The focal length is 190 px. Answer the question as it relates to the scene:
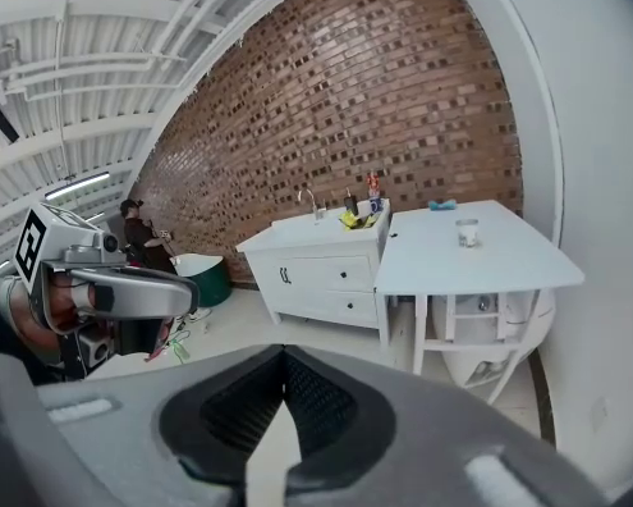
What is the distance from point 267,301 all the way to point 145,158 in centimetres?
339.0

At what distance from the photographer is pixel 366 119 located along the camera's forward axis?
3.520 ft

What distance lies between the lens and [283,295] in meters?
1.414

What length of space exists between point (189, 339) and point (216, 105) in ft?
7.757

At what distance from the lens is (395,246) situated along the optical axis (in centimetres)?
76.7

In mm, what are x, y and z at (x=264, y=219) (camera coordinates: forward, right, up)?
(1791, -498, 327)

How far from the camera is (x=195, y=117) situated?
157.7cm

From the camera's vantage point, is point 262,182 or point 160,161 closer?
point 262,182

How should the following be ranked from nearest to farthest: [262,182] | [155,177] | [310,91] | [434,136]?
[434,136] → [310,91] → [262,182] → [155,177]

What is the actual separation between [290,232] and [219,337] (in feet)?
3.993

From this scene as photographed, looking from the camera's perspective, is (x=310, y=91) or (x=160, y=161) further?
(x=160, y=161)

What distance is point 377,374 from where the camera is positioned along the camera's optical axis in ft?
0.248

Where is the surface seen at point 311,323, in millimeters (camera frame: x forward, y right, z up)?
(1564, -34, -577)

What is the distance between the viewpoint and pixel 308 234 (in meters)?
1.172

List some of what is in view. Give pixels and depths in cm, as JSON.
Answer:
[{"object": "grip", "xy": [284, 393], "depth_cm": 10.1}]

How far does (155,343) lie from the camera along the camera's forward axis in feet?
0.473

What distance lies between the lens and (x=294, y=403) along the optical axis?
94 mm

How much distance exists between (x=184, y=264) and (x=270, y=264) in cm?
228.4
